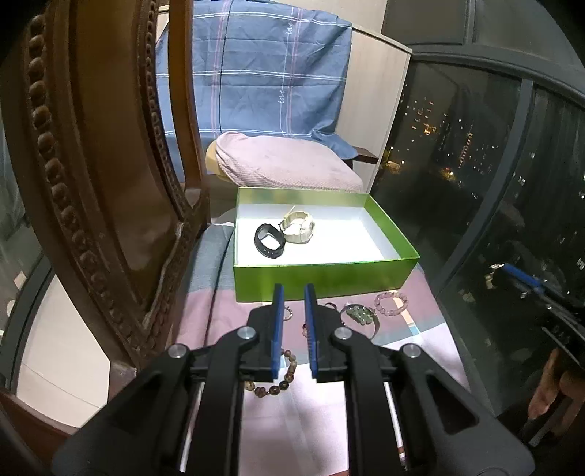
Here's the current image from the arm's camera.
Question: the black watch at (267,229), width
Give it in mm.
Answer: Around 59 millimeters.

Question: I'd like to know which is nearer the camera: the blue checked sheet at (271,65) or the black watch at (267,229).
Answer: The black watch.

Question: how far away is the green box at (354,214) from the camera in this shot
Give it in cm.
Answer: Around 48.0 centimeters.

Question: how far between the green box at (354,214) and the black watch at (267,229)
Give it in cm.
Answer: Around 20.3 centimeters.

